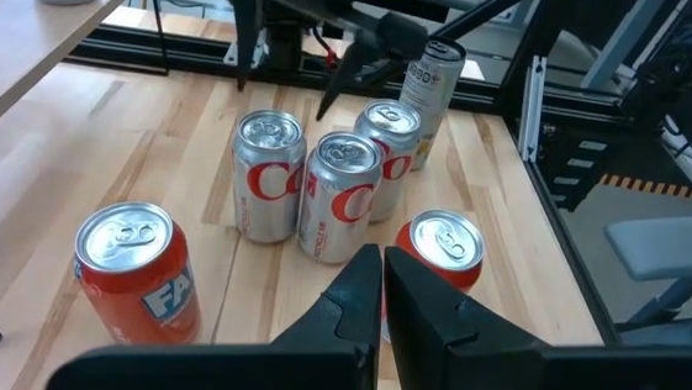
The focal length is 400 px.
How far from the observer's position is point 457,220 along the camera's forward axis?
29.8cm

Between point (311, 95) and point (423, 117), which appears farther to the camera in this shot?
point (311, 95)

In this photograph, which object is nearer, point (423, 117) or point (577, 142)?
point (423, 117)

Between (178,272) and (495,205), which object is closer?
(178,272)

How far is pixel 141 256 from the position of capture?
0.235 metres

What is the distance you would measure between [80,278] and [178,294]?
0.057 meters

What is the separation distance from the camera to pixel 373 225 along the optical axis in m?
0.443

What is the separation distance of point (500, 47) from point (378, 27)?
276.8cm

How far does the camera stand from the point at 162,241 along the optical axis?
24.4 cm

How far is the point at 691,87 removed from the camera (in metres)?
0.604

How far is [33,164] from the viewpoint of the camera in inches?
16.68

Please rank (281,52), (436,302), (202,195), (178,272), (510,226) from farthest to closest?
1. (281,52)
2. (510,226)
3. (202,195)
4. (178,272)
5. (436,302)

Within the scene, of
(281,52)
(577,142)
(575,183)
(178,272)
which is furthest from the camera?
(575,183)

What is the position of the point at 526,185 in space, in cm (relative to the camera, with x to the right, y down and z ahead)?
(24.2, -1.2, 53.5)

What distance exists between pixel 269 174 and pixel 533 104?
1.398ft

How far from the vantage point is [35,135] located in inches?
17.86

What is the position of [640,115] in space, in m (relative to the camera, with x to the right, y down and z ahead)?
(0.500, -0.135, 0.670)

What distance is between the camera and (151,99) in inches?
20.93

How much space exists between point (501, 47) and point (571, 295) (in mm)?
2694

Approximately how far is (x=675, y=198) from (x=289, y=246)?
2.393m

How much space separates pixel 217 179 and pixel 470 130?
0.376 metres

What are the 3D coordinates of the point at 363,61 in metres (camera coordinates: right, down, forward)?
(0.014, -0.107, 0.319)

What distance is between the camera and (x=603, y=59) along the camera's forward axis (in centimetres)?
210.6
